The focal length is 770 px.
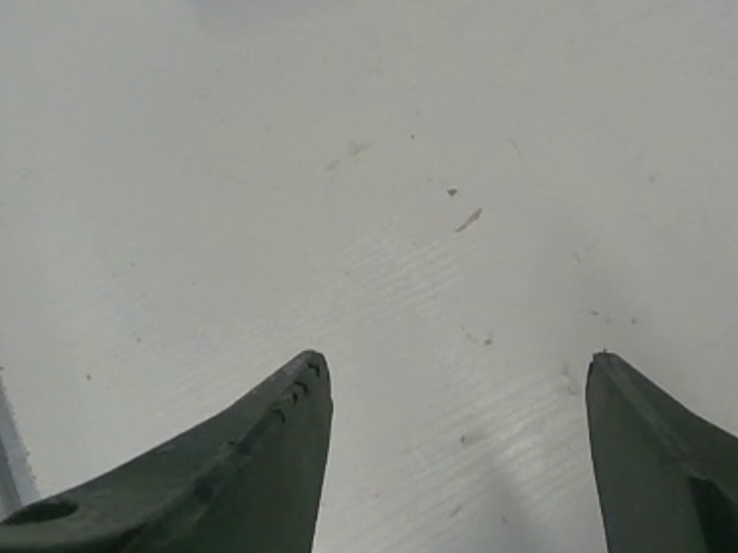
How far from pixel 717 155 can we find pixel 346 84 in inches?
7.10

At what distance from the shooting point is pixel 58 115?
425 mm

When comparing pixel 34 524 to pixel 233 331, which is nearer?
pixel 34 524

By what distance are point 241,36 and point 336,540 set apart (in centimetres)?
25.4

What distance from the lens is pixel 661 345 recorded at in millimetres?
313

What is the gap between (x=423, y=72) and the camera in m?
0.38

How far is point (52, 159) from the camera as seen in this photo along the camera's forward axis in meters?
0.42

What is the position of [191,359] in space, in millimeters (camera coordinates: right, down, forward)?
(-80, 38, 368)

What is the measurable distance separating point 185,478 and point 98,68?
38.4cm

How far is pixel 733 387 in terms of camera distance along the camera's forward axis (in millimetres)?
301

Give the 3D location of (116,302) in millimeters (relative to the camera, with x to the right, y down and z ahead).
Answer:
(-119, 12, 386)

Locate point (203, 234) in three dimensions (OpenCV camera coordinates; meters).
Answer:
(-0.078, -0.020, 0.384)

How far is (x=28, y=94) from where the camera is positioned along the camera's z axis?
1.425 feet

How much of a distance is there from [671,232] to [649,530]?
25.2cm

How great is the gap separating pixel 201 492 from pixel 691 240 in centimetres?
28.8

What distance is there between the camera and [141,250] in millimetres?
390

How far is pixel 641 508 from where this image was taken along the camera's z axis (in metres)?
0.10

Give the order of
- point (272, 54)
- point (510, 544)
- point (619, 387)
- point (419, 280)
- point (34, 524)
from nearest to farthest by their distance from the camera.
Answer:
1. point (34, 524)
2. point (619, 387)
3. point (510, 544)
4. point (419, 280)
5. point (272, 54)

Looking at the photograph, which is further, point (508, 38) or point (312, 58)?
point (312, 58)

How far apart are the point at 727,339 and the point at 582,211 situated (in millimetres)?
84

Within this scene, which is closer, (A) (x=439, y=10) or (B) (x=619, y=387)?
(B) (x=619, y=387)

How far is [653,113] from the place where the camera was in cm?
34.1

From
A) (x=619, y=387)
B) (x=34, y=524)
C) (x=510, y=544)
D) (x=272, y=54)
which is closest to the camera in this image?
(x=34, y=524)
